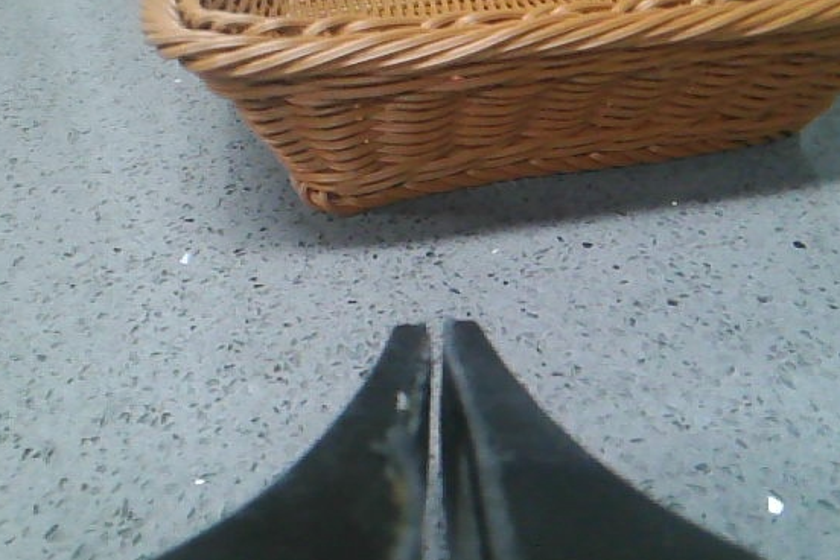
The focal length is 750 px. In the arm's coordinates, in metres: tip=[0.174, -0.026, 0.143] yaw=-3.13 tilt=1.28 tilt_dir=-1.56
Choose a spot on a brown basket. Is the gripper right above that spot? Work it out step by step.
Brown basket: pixel (522, 93)
Going straight down, the gripper lands at: (422, 540)
Offset right in the picture: about 0.023 m
Offset up in the picture: about 0.094 m
Picture right, in the arm's axes = (cos(yaw), sin(yaw)) = (cos(-3.13), sin(-3.13)) = (-1.000, -0.012)
Picture up, in the arm's axes = (-sin(yaw), cos(yaw)) = (0.012, -1.000)
Move = offset right * picture right + offset up * picture up = 0.023 * (-1.000, -0.012) + 0.094 * (0.012, -1.000) = (-0.022, -0.094) m
Goal = tip + move = (0.174, -0.026) + (-0.022, -0.094) = (0.152, -0.120) m
Length of the move = sqrt((-0.022)^2 + (-0.094)^2) = 0.097 m
Lined up (within 0.02 m)? 0.097 >= 0.02, so no
